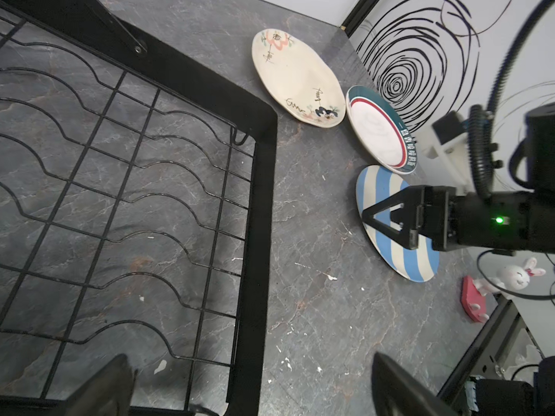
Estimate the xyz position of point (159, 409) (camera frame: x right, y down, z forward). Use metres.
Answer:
(-0.091, 0.145, 0.184)

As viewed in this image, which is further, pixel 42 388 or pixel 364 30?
pixel 364 30

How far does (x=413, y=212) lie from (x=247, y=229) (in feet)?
0.609

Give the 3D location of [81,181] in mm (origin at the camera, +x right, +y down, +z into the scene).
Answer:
(-175, -22, 214)

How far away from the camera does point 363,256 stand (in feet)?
1.290

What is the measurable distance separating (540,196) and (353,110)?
1.137 feet

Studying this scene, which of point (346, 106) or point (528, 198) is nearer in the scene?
point (528, 198)

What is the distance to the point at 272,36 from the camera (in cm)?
46.9

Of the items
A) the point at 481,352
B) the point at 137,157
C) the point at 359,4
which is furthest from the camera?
the point at 359,4

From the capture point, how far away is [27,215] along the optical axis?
0.177 m

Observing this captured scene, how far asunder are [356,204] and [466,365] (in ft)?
0.933

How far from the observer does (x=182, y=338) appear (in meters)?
0.213

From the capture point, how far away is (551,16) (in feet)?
1.671

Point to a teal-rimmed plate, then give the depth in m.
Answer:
(377, 132), 0.571 m

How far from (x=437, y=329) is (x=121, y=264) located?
457 millimetres

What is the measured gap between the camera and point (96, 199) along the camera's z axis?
0.215 meters

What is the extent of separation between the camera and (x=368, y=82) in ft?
2.179

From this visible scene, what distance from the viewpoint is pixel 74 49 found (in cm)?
26.1
